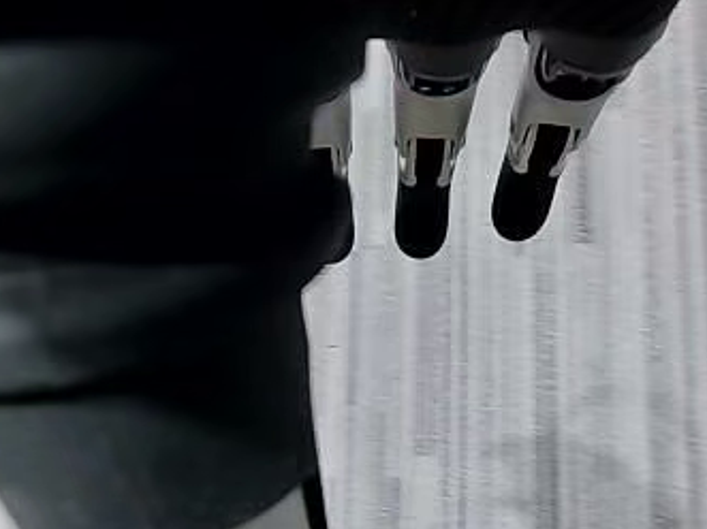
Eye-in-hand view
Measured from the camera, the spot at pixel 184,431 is 56 millimeters away.
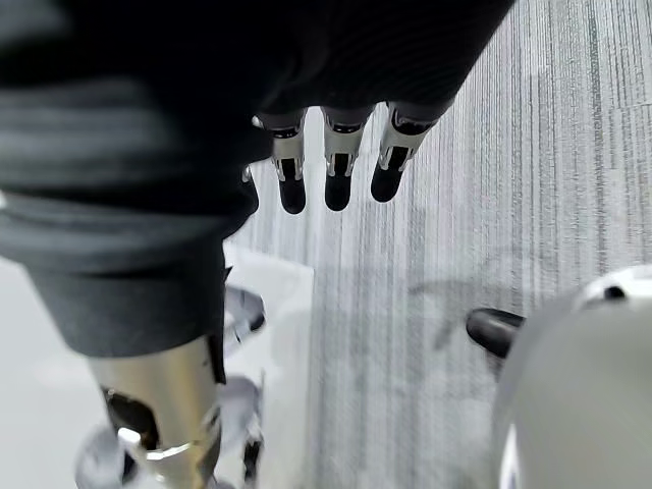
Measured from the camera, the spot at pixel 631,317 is 152 millimeters away.
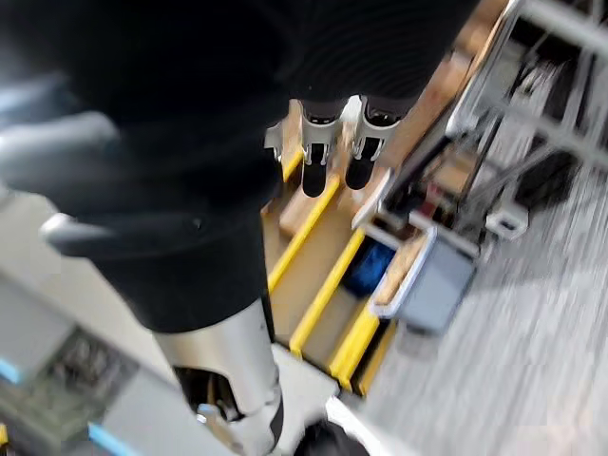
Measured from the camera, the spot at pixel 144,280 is 75 millimeters away.
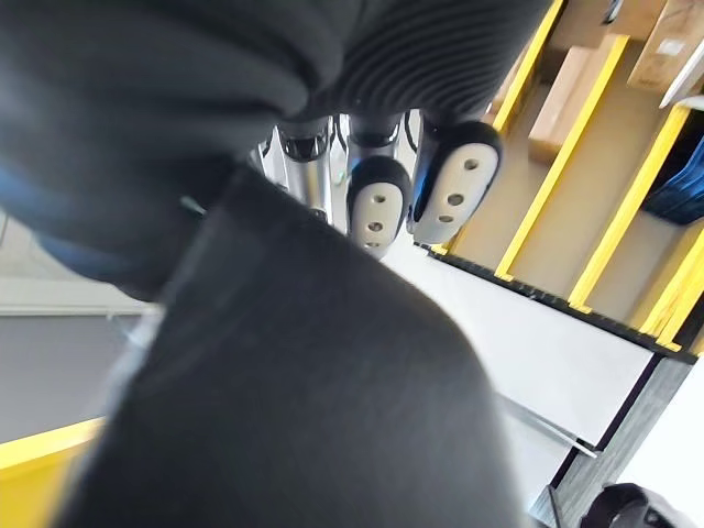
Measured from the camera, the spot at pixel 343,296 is 61 millimeters away.
